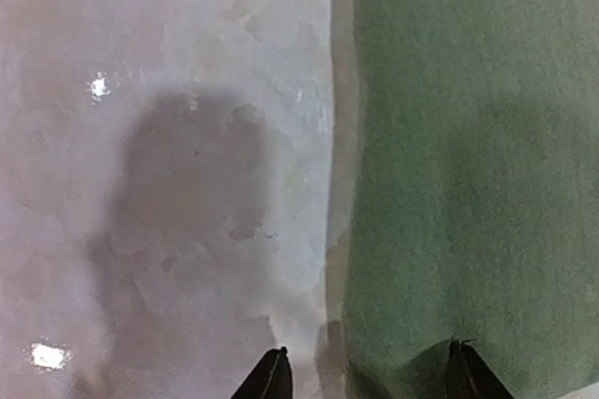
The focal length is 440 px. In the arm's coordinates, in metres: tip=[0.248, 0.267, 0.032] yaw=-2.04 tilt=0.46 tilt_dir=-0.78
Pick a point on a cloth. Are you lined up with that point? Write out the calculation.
Cloth: pixel (562, 27)
Going straight down, the gripper lands at: (358, 335)
Error right in the image ≈ 0.063 m
Error up in the image ≈ 0.087 m
Image right, in the arm's axes = (cos(yaw), sin(yaw)) = (cos(-2.04), sin(-2.04)) = (-0.452, -0.892)
Image up, in the arm's axes = (-sin(yaw), cos(yaw)) = (0.892, -0.452)
Move = error right * image right + error up * image up = 0.063 * (-0.452, -0.892) + 0.087 * (0.892, -0.452) = (0.049, -0.096) m
Goal = tip + move = (0.248, 0.267) + (0.049, -0.096) = (0.297, 0.171) m
Distance to move = sqrt(0.049^2 + (-0.096)^2) = 0.108 m
Lined up (within 0.02 m)? 0.108 >= 0.02, so no
